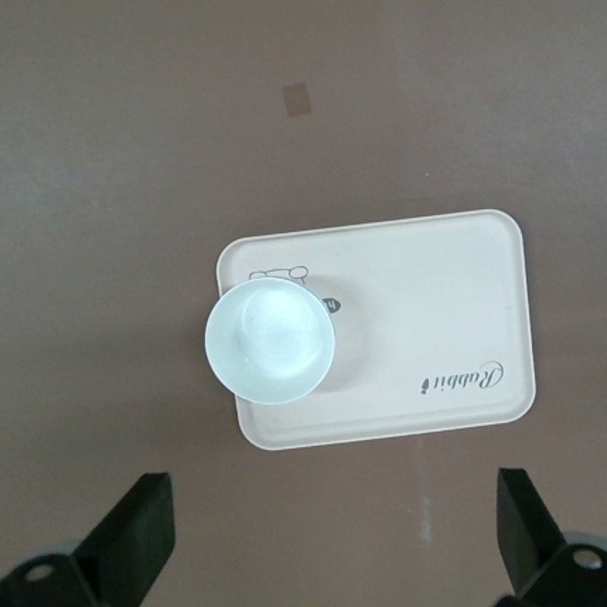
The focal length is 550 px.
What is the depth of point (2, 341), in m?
0.554
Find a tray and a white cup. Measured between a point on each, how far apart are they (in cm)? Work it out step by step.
Tray: pixel (426, 295), depth ≈ 55.4 cm
White cup: pixel (269, 331), depth ≈ 54.0 cm
Difference across the image ≈ 16.0 cm
Depth difference = 55.4 - 54.0 = 1.4 cm
Total distance = sqrt(difference across the image^2 + depth difference^2) = sqrt(16.0^2 + 1.4^2) = 16.1 cm
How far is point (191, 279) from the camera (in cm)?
55.1
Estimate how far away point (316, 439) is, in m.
0.568
